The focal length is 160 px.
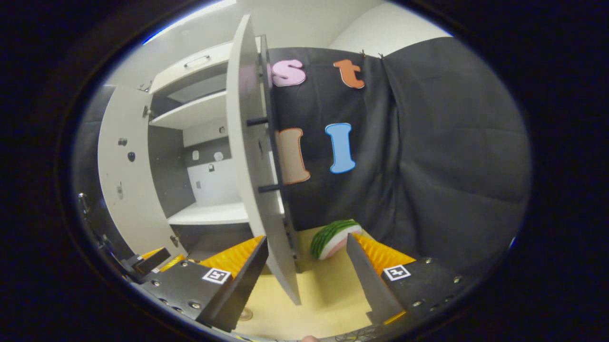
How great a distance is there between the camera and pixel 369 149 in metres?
0.779

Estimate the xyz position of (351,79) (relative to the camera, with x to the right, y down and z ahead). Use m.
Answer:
(0.272, -0.632, 0.684)

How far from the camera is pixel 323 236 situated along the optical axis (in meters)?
0.592

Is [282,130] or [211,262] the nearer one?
[211,262]

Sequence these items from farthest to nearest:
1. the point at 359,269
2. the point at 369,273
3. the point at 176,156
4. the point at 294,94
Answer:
the point at 294,94, the point at 176,156, the point at 359,269, the point at 369,273

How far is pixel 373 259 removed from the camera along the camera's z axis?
90mm

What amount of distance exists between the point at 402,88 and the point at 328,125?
54.4 cm

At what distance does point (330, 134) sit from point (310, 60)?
0.544m

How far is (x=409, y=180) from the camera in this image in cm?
74.7

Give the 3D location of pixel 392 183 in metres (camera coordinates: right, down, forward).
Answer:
(0.549, 0.062, 0.835)

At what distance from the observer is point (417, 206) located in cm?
71.9

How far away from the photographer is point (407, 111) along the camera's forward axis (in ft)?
2.113

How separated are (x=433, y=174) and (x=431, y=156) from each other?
110 millimetres

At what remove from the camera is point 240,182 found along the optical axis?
0.489 ft

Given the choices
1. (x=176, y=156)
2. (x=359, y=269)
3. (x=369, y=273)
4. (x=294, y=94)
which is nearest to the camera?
(x=369, y=273)

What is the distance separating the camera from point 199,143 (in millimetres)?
615

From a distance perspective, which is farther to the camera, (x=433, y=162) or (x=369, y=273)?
(x=433, y=162)

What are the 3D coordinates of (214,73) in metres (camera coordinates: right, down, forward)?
(-0.369, -0.469, 0.397)

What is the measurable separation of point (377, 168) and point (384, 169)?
60mm

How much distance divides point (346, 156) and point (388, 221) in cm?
62.9

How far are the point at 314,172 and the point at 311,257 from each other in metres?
0.488

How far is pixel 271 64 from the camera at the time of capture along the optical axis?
24.58 inches

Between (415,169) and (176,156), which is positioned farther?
(415,169)
